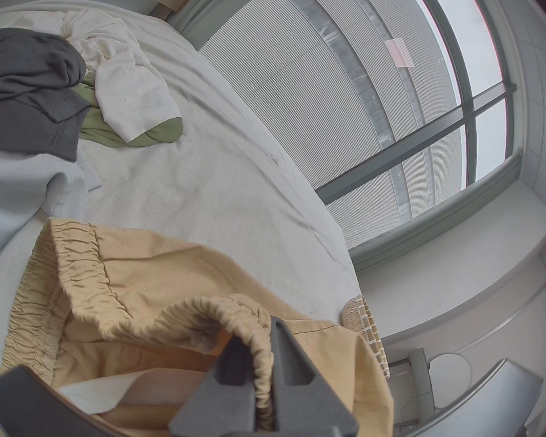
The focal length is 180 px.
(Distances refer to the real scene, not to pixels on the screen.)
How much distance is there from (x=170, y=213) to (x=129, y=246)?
0.260ft

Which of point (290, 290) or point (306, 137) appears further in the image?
point (306, 137)

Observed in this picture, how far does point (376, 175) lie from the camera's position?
122.2cm

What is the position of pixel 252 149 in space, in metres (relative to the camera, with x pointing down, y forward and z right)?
(-0.204, 0.496, -0.059)

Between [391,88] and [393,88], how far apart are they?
0.018m

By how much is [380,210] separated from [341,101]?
37.67 inches

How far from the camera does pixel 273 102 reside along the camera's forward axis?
3.239ft

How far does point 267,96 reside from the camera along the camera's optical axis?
0.961 meters

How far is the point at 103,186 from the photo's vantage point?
0.115m

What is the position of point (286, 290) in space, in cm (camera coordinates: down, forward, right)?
(12.4, 29.1, 2.4)

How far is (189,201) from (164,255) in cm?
10.2

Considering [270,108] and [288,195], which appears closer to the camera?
[288,195]

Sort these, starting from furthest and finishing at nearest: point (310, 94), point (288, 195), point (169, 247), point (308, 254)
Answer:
1. point (310, 94)
2. point (288, 195)
3. point (308, 254)
4. point (169, 247)

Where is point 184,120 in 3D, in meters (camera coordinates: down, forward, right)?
(-0.179, 0.269, -0.156)

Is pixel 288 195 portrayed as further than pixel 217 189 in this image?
Yes

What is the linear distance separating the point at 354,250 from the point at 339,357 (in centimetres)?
170.0

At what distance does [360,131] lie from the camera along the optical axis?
1.129 metres

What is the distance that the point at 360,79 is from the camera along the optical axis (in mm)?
894

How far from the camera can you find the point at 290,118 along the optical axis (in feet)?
3.472

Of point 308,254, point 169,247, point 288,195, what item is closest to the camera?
point 169,247

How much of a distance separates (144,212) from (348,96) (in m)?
1.305

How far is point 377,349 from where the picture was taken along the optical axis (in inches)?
12.31

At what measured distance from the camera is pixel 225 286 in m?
0.146
